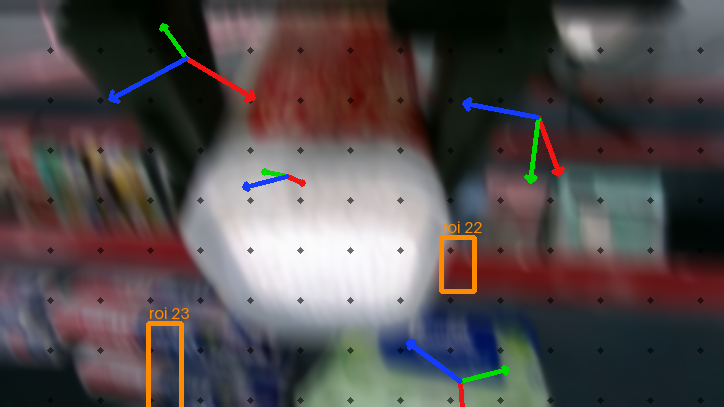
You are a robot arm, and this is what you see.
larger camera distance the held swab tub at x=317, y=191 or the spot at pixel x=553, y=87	spot at pixel x=553, y=87
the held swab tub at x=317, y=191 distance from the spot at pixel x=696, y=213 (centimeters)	89.9
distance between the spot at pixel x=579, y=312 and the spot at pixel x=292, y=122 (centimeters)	34.3
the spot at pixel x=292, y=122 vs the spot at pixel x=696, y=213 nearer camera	spot at pixel x=292, y=122
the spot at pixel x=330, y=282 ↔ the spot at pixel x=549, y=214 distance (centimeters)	71.4
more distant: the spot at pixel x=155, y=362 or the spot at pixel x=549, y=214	spot at pixel x=549, y=214
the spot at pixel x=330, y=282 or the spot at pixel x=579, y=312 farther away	spot at pixel x=579, y=312
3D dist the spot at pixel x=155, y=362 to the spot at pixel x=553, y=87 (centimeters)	112.4
